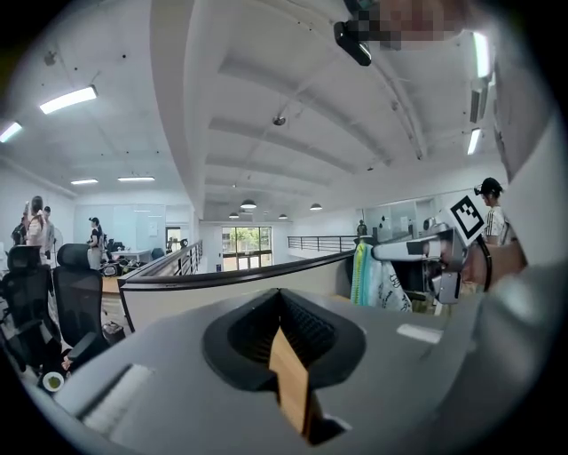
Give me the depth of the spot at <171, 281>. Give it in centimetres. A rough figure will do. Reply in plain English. The spot at <171, 281> has a depth from the camera of 51 cm.
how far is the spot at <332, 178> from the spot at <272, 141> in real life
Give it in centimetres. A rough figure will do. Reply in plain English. The spot at <272, 141> and the spot at <332, 178> are 375 cm apart.
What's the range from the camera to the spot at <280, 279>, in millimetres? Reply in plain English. Looking through the camera, the spot at <280, 279> is about 723 mm away.
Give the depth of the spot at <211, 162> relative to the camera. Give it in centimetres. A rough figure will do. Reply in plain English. In camera coordinates, the spot at <211, 162> has a depth of 377 cm.
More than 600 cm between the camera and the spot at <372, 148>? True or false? False
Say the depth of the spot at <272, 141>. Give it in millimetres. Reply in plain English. Along the camera's viewing axis, the spot at <272, 141> is 3179 mm out.
